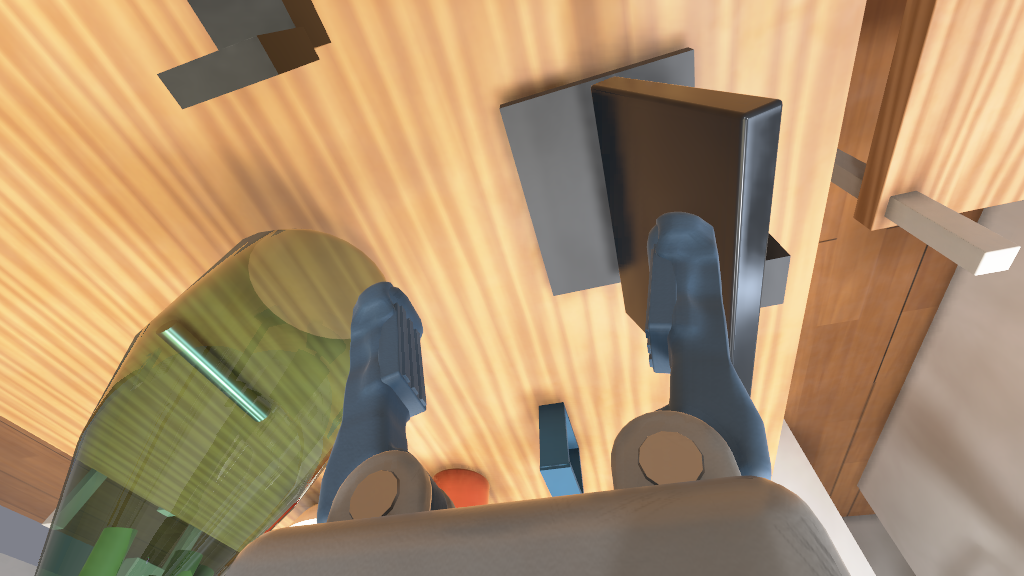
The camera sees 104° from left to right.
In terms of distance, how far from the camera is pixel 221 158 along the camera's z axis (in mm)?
300

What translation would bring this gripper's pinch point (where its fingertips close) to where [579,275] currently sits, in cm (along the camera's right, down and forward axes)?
(5.3, -0.7, 21.2)

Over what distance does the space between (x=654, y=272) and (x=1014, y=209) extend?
1.612m

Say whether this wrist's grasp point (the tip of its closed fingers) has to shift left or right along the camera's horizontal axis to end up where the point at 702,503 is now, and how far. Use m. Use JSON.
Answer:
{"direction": "right", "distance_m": 0.016}

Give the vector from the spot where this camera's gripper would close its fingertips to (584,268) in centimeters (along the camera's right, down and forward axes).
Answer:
(5.6, -1.3, 20.8)

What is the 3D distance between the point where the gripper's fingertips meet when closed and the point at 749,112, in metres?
0.091

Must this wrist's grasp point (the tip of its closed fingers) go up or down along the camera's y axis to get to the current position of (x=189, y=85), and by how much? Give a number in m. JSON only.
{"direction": "up", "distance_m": 0.045}

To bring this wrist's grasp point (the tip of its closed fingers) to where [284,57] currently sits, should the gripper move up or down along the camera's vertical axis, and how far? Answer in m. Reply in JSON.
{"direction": "up", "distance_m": 0.052}

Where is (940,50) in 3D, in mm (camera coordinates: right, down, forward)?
(511, -283, 475)

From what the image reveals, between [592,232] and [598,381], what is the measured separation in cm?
20.0

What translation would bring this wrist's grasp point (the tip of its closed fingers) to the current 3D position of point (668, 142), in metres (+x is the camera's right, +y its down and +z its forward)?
(0.064, -0.059, 0.049)

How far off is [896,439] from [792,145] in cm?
213.7

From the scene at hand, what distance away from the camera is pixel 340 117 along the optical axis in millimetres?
279

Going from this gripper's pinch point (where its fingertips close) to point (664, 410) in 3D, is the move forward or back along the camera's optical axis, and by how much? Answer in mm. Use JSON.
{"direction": "back", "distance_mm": 51}

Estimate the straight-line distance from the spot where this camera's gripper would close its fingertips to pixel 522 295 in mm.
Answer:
248

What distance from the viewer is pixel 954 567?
59.61 inches

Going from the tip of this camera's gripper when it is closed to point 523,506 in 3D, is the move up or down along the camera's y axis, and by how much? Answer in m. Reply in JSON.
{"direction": "down", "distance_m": 0.030}

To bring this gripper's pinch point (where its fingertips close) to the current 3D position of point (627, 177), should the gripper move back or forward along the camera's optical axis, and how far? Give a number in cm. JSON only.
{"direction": "forward", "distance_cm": 9.7}

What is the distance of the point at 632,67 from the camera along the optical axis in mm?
242

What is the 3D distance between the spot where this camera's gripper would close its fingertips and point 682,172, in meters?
0.096
